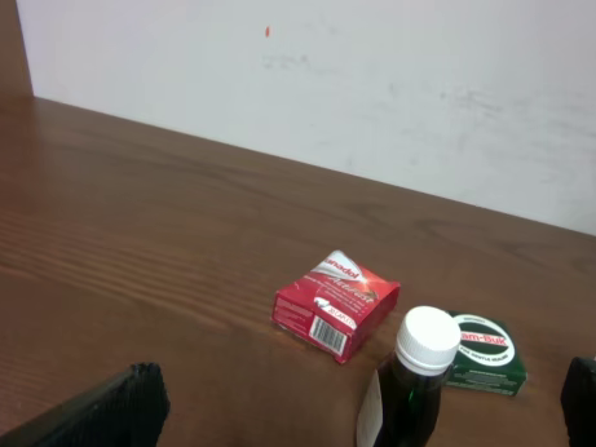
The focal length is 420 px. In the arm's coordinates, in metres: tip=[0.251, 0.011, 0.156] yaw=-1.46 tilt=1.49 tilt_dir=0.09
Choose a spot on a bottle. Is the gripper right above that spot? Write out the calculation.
Bottle: pixel (401, 401)
Going straight down, the gripper lands: below the picture
Gap right in the picture: about 0.048 m
Gap up in the picture: about 0.075 m
Picture right, in the arm's axes = (cos(yaw), sin(yaw)) = (cos(-1.46), sin(-1.46)) = (0.111, -0.994)
Picture up, in the arm's axes = (-sin(yaw), cos(yaw)) = (0.994, 0.111)
Move = gap right * picture right + gap up * picture up = 0.048 * (0.111, -0.994) + 0.075 * (0.994, 0.111) = (0.080, -0.039) m
Goal = tip + move = (0.251, 0.011) + (0.080, -0.039) = (0.331, -0.028) m
Distance to move = sqrt(0.080^2 + (-0.039)^2) = 0.089 m
Lined up (within 0.02 m)? 0.089 >= 0.02, so no
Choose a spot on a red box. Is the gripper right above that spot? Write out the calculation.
Red box: pixel (332, 305)
Going straight down, the gripper lands: below the picture
Gap right in the picture: about 0.013 m
Gap up in the picture: about 0.181 m
Picture right, in the arm's axes = (cos(yaw), sin(yaw)) = (cos(-1.46), sin(-1.46)) = (0.111, -0.994)
Picture up, in the arm's axes = (-sin(yaw), cos(yaw)) = (0.994, 0.111)
Move = gap right * picture right + gap up * picture up = 0.013 * (0.111, -0.994) + 0.181 * (0.994, 0.111) = (0.181, 0.007) m
Goal = tip + move = (0.251, 0.011) + (0.181, 0.007) = (0.432, 0.018) m
Distance to move = sqrt(0.181^2 + 0.007^2) = 0.181 m
Lined up (within 0.02 m)? 0.181 >= 0.02, so no
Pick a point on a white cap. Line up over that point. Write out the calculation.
White cap: pixel (431, 331)
Going straight down, the gripper lands: below the picture
Gap right in the picture: about 0.052 m
Gap up in the picture: about 0.086 m
Picture right, in the arm's axes = (cos(yaw), sin(yaw)) = (cos(-1.46), sin(-1.46)) = (0.111, -0.994)
Picture up, in the arm's axes = (-sin(yaw), cos(yaw)) = (0.994, 0.111)
Move = gap right * picture right + gap up * picture up = 0.052 * (0.111, -0.994) + 0.086 * (0.994, 0.111) = (0.091, -0.042) m
Goal = tip + move = (0.251, 0.011) + (0.091, -0.042) = (0.342, -0.031) m
Distance to move = sqrt(0.091^2 + (-0.042)^2) = 0.100 m
Lined up before the move (within 0.02 m)? 0.100 >= 0.02, so no
